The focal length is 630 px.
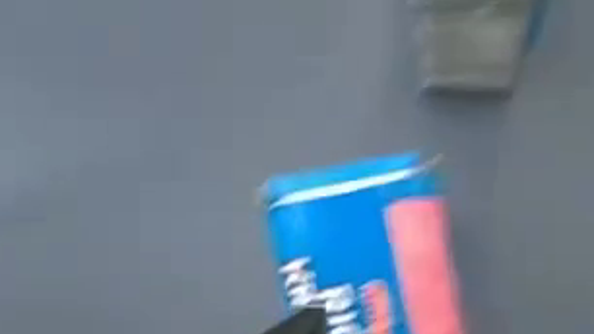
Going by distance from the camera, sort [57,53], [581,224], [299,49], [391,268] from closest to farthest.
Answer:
[391,268]
[581,224]
[299,49]
[57,53]

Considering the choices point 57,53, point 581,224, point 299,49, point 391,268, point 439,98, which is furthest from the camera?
point 57,53

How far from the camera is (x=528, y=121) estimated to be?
0.817ft

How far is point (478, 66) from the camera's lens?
0.234m

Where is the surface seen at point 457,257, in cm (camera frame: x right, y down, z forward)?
(6.5, 3.6, 24.7)

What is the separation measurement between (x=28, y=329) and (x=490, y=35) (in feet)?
0.747

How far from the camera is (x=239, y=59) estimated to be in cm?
28.8

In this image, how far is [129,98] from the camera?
29.8cm

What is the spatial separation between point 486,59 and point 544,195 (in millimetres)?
61

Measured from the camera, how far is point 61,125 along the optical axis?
12.00 inches

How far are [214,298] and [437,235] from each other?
155mm

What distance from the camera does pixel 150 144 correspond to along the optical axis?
29.2cm

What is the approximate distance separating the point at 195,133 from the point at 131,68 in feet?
0.138

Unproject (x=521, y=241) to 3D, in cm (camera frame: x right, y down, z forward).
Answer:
(9.0, 3.0, 24.1)

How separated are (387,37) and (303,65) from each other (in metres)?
0.038

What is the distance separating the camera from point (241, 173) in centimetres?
27.8

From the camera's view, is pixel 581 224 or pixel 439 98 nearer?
pixel 581 224

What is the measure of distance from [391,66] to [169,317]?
0.141 metres

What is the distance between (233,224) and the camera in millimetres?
275

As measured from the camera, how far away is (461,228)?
0.817ft

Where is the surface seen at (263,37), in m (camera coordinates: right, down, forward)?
(-0.013, -0.055, 0.286)

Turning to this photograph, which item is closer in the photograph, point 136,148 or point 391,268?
point 391,268

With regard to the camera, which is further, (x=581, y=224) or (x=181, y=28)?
(x=181, y=28)
